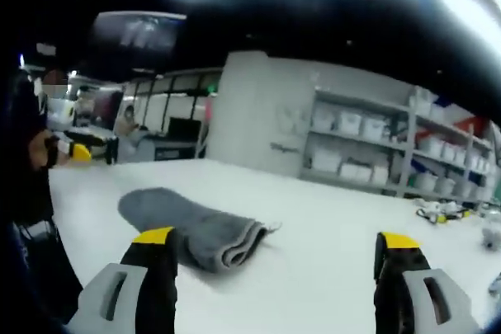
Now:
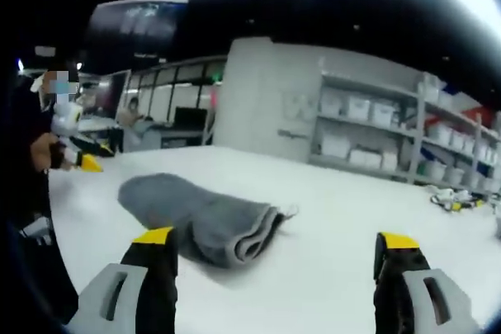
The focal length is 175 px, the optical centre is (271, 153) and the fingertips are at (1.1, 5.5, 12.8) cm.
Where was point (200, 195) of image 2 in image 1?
[192, 210]
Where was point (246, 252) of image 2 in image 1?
[231, 260]
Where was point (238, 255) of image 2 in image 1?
[225, 262]
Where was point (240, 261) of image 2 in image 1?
[226, 266]
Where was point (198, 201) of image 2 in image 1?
[191, 215]
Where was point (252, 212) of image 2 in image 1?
[237, 225]
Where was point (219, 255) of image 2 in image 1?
[209, 261]
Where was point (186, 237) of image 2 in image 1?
[183, 247]
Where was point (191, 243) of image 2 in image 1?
[186, 252]
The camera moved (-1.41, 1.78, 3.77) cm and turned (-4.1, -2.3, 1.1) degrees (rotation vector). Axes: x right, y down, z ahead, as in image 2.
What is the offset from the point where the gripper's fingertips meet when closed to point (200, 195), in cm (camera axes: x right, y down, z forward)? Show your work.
Match in image 1: (192, 210)
Lens distortion: too large to triangulate
Estimated depth ≈ 33.5 cm
Right of the camera ≈ -14.8 cm
Down from the camera ≈ 8.7 cm
From the fingertips = (right, down, depth) - fingertips = (-14.8, 8.7, 33.5) - (1.1, 5.5, 12.8) = (-15.9, 3.2, 20.7) cm
Would closing now pinch that exact spot? no
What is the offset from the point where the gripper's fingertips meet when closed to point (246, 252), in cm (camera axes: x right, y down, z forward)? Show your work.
Match in image 1: (231, 260)
Lens distortion: too large to triangulate
Estimated depth ≈ 20.6 cm
Right of the camera ≈ -3.4 cm
Down from the camera ≈ 13.2 cm
From the fingertips = (right, down, depth) - fingertips = (-3.4, 13.2, 20.6) - (1.1, 5.5, 12.8) = (-4.5, 7.7, 7.8) cm
Would closing now pinch that exact spot? no
